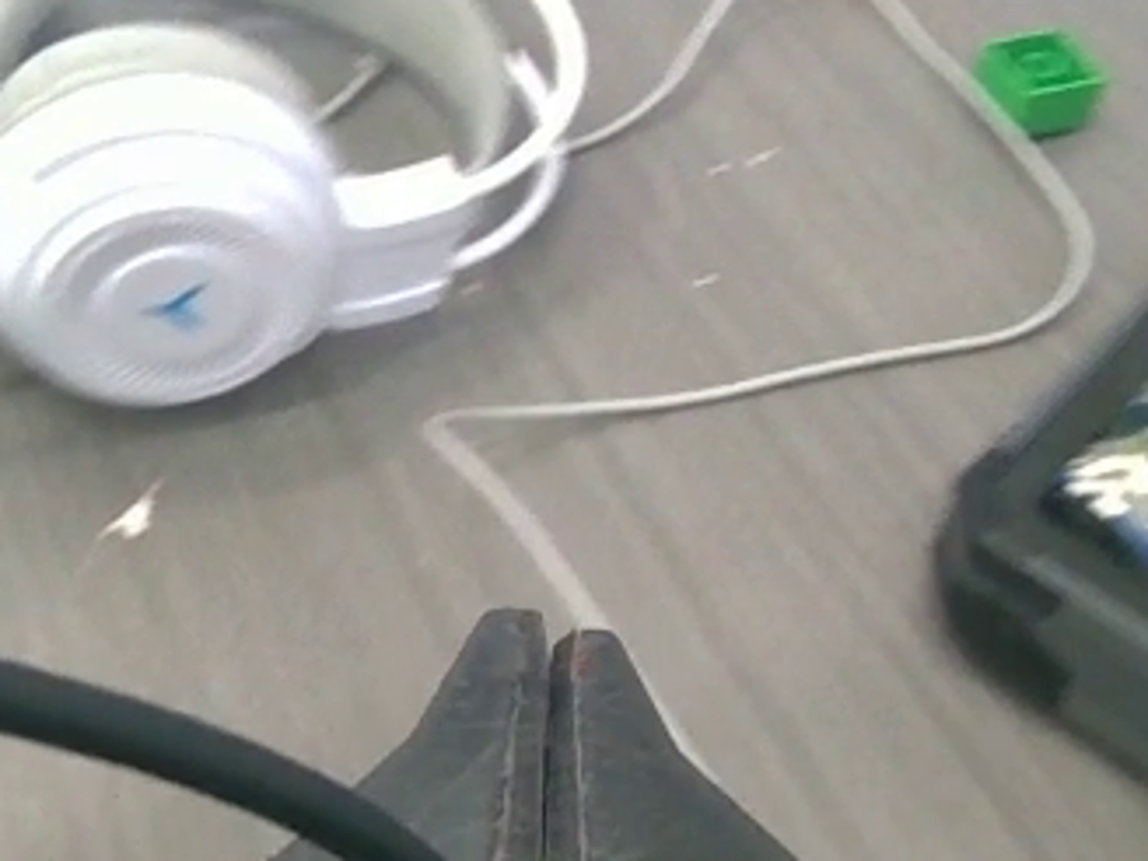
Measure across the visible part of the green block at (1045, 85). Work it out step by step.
Physical size ≈ 4.0 cm
Opposite edges: (1007, 41), (1081, 125)
Apparent size = sqrt((1081 - 1007)^2 + (125 - 41)^2) = 112 px
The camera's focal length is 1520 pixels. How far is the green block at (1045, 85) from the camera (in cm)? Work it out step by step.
Distance from the camera = focal length * physical size / apparent size = 1520 * 4.0 / 112 = 54.3 cm
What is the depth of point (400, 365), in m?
0.447
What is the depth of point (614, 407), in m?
0.436
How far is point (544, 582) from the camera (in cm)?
40.0
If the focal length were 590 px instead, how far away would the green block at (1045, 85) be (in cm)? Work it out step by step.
Distance from the camera = focal length * physical size / apparent size = 590 * 4.0 / 112 = 21.1 cm
